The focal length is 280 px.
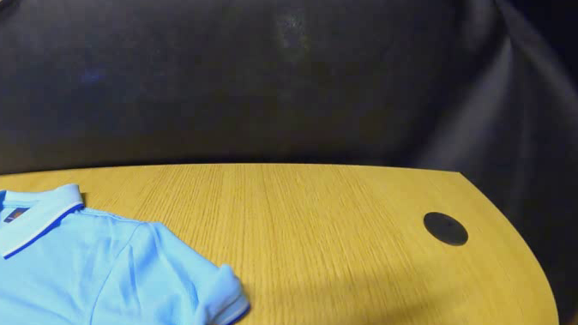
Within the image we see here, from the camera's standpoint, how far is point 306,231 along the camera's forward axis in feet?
0.73

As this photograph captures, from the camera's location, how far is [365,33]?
1.015 ft

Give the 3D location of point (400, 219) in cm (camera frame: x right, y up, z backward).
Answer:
(11.5, -5.7, -25.5)

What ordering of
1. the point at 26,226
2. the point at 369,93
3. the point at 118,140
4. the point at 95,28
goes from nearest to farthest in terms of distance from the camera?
the point at 26,226 < the point at 95,28 < the point at 118,140 < the point at 369,93

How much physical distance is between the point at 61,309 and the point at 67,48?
32.3cm

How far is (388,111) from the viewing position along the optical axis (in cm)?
36.5

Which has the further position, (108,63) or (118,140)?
(118,140)

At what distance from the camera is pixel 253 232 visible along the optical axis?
0.700ft

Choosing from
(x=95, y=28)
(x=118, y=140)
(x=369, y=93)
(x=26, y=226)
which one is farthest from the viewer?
(x=369, y=93)

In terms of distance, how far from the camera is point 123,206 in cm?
22.8

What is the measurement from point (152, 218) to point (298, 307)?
0.15 meters

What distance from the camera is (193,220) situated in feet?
0.72

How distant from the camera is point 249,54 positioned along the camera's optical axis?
0.29 metres

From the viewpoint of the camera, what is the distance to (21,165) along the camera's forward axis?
0.27 metres

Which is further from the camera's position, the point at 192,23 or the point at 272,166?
the point at 272,166

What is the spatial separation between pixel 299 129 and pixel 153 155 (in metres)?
0.19

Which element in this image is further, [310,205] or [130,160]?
[130,160]

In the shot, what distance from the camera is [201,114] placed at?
1.017 feet

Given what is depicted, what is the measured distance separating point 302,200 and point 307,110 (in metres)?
0.13

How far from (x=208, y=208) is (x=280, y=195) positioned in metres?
0.07

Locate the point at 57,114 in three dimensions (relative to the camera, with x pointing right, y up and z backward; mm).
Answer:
(-281, 89, -256)

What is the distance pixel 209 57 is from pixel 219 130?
103mm

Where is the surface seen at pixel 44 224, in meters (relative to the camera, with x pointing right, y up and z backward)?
(-0.232, -0.059, -0.179)
